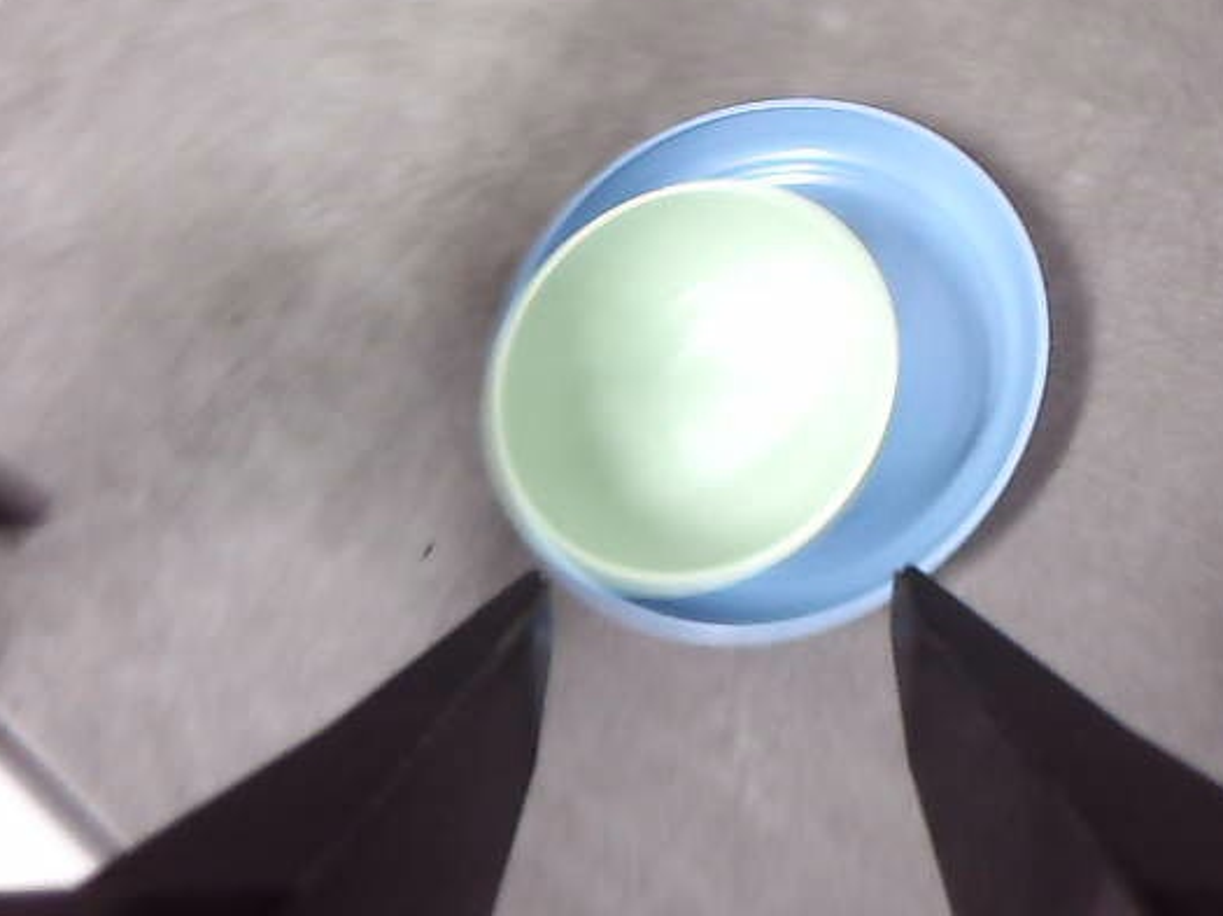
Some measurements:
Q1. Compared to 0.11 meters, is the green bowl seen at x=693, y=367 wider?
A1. Yep.

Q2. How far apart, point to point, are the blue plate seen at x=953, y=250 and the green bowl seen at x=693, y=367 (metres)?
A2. 0.102

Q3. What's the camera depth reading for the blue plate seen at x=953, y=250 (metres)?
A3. 0.373

